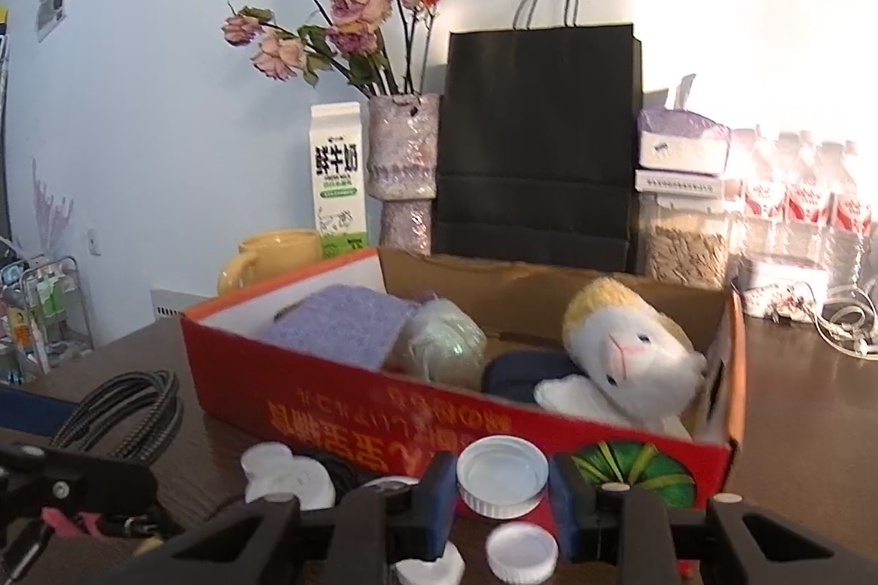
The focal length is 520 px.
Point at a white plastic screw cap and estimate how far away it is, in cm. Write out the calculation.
Pixel: (502, 477)
Edge pixels: (502, 435), (502, 520)
Span in the image = 520 - 435 = 85 px
Physical span ~ 2.5 cm
Distance = focal length * physical span / span in the image = 520 * 2.5 / 85 = 15.3 cm
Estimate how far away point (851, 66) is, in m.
0.494
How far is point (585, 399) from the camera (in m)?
0.269
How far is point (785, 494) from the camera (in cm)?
24.7
